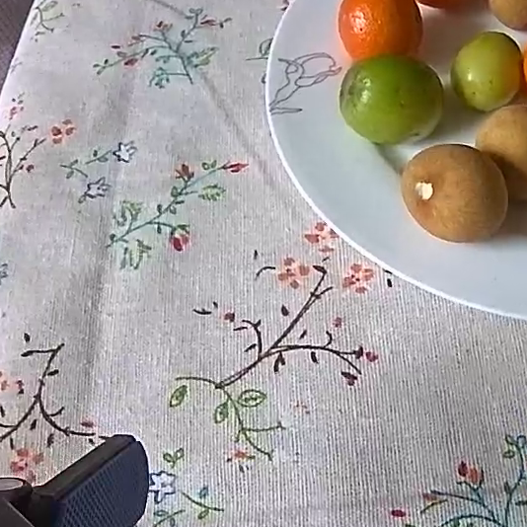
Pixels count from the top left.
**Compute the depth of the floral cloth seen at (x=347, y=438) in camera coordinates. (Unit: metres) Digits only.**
0.203

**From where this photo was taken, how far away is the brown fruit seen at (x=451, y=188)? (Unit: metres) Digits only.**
0.199

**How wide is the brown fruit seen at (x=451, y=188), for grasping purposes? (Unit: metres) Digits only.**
0.030

